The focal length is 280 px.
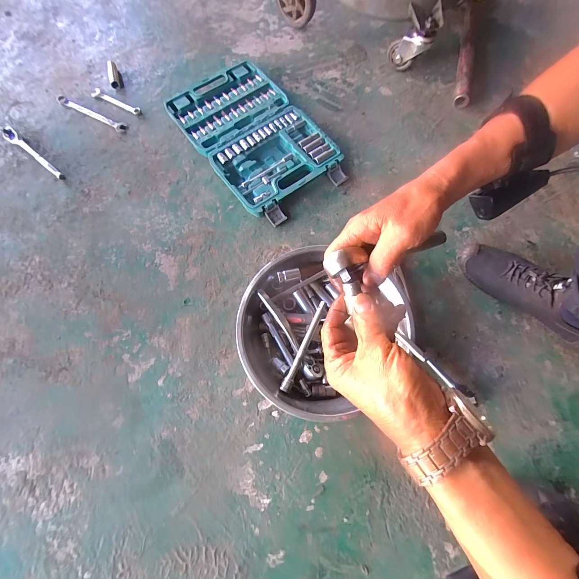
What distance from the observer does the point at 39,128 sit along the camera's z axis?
0.65 meters

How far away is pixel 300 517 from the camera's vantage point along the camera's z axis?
42.9 centimetres

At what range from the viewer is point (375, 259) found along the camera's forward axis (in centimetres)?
25.5

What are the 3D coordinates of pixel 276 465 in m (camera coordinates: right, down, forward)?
(-0.021, 0.281, 0.451)

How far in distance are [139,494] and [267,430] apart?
0.715 ft

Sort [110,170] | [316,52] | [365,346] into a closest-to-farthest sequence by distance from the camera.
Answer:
[365,346] < [110,170] < [316,52]

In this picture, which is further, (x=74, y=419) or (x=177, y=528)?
(x=74, y=419)

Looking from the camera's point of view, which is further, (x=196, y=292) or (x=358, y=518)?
(x=196, y=292)

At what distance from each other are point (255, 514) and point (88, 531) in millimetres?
251

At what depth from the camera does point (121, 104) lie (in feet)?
2.21

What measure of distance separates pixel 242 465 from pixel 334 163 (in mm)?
600

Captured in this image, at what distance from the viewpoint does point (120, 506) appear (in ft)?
1.44

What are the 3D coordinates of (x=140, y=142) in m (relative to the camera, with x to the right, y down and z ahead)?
(-0.342, -0.337, 0.651)

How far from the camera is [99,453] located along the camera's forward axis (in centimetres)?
46.1

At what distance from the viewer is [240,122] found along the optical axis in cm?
64.6

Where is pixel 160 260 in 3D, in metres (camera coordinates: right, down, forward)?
(-0.259, -0.057, 0.566)

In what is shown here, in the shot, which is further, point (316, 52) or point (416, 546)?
point (316, 52)

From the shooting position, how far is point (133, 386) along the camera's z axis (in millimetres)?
491

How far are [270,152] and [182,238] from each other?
27.5 cm

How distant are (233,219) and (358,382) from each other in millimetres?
472

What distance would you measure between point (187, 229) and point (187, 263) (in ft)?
0.25

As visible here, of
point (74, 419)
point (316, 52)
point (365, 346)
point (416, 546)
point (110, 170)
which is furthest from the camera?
point (316, 52)

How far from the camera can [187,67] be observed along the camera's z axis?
71.0 cm
